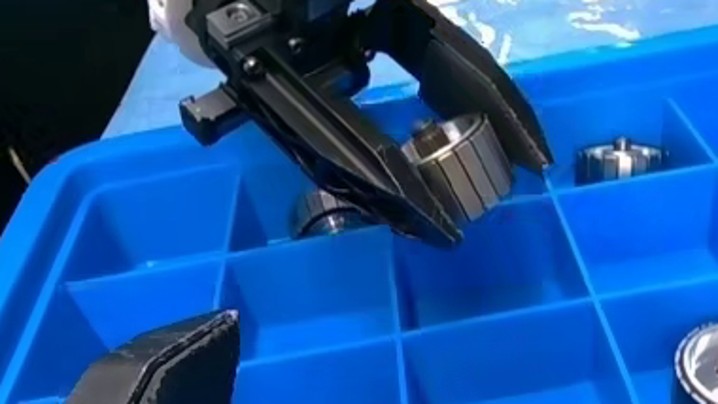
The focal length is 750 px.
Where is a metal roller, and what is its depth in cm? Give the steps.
Position in the image: (456, 155)
Edge pixels: (436, 123), (495, 204)
Span in pixels = sqrt((495 - 436)^2 + (204 - 123)^2) = 100 px
Real span ≈ 2.6 cm
Depth = focal length * real span / span in pixels = 750 * 2.6 / 100 = 19.5 cm
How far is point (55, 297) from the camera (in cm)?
22.9
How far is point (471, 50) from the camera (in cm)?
21.8
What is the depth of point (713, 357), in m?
0.193
